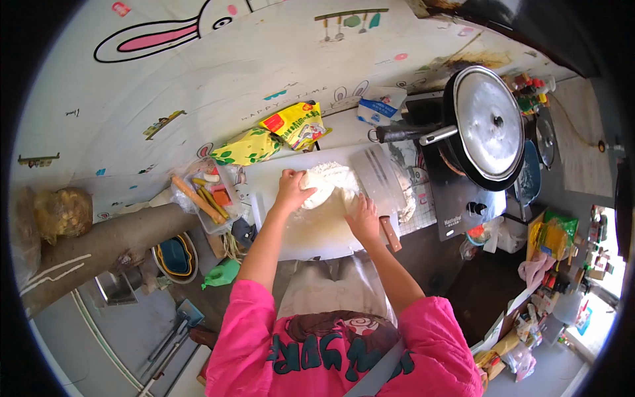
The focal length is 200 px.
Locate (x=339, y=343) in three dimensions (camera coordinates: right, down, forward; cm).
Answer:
(2.7, 18.8, 24.2)

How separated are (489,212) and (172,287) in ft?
7.291

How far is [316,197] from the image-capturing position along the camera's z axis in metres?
0.549

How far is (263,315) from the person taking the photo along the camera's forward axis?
286mm

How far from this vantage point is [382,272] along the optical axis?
43.4cm

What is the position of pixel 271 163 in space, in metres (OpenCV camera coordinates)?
(-0.148, -0.138, 0.591)

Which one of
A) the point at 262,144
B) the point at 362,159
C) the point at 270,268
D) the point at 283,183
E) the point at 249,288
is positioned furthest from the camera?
the point at 362,159

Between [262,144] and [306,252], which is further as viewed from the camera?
[306,252]

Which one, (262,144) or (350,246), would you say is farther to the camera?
(350,246)

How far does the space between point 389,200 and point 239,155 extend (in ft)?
1.423

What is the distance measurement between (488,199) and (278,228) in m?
0.665

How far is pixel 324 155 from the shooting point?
57.8 cm

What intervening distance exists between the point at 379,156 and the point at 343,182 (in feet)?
0.433

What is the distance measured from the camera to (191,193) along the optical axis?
53.5 centimetres

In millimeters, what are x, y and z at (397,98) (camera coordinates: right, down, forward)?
(208, -298, 463)

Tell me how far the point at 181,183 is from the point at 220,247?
2.425 ft

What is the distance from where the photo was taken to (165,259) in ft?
2.902

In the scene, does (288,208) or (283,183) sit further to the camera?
(283,183)

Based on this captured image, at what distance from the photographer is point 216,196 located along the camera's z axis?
591mm

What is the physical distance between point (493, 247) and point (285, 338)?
1281mm

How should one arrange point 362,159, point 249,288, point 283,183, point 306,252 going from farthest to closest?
point 306,252, point 362,159, point 283,183, point 249,288

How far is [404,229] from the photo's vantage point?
61.7cm

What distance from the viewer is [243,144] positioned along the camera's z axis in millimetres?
428
